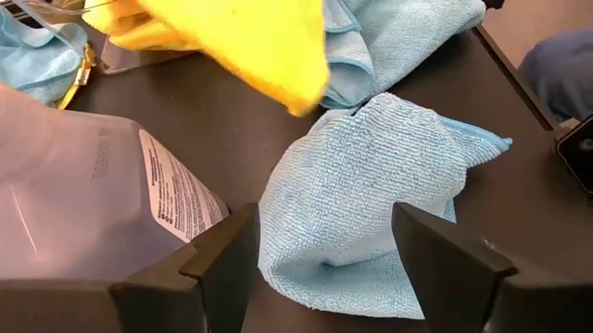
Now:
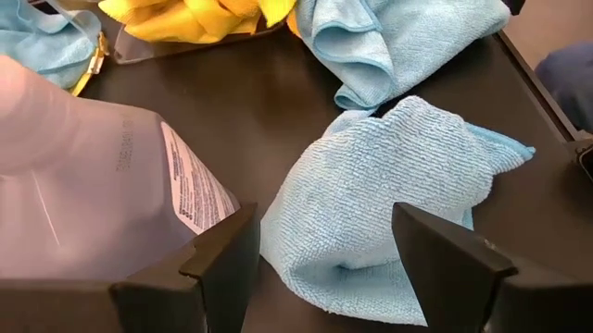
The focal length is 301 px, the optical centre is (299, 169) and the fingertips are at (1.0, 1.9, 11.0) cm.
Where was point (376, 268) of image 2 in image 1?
[361, 264]
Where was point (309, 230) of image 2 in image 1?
[288, 229]
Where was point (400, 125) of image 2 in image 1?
[371, 121]
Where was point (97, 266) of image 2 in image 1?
[79, 271]
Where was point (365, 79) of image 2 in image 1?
[346, 78]
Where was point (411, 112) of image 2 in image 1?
[382, 108]
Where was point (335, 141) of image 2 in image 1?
[312, 141]
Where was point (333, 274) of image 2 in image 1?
[317, 271]
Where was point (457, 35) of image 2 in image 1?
[434, 31]
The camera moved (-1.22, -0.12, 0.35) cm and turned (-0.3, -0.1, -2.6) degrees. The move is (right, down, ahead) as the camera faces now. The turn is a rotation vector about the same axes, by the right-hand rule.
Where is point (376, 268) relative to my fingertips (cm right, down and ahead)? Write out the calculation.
Match in image 1: (361, 264)
Lens distortion: small
Corrected for the turn = (361, 264) rotated by (0.3, 0.1, 2.6) degrees = (357, 265)
Shift in x = 357 - 376 = -19 px
Pixels from centre = 357 - 299 = 58 px
Depth = (focal length · move right - pixels from centre · move ahead) / shift = (301 · (-1.22) - 58 · 0.35) / (-19) = (-367.22 - 20.3) / (-19) = -387.52 / (-19) = 20.4 cm
Right of the camera = (x - centre x) · depth / focal length = (376 - 299) · 20.4 / 301 = 5.2 cm
Down from the camera = (y - centre y) · depth / focal length = (268 - 169) · 20.4 / 301 = 6.7 cm
Offset = (right, down, depth) - fingertips = (5.2, 6.7, 20.4) - (1.0, 1.9, 11.0) = (4.2, 4.8, 9.4) cm
Would the fingertips close on that exact spot? no
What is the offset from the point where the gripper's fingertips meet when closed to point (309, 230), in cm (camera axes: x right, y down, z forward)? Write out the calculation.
Match in image 1: (288, 229)
Lens distortion: small
Corrected for the turn = (288, 229) rotated by (0.3, 0.1, 2.6) degrees = (286, 227)
Shift in x = 286 - 309 = -23 px
Pixels from centre = 286 - 299 = -13 px
Depth = (focal length · move right - pixels from centre · move ahead) / shift = (301 · (-1.22) - (-13) · 0.35) / (-23) = (-367.22 - (-4.55)) / (-23) = -362.67 / (-23) = 15.8 cm
Right of the camera = (x - centre x) · depth / focal length = (309 - 299) · 15.8 / 301 = 0.5 cm
Down from the camera = (y - centre y) · depth / focal length = (230 - 169) · 15.8 / 301 = 3.2 cm
Offset = (right, down, depth) - fingertips = (0.5, 3.2, 15.8) - (1.0, 1.9, 11.0) = (-0.5, 1.3, 4.8) cm
Would the fingertips close on that exact spot? no
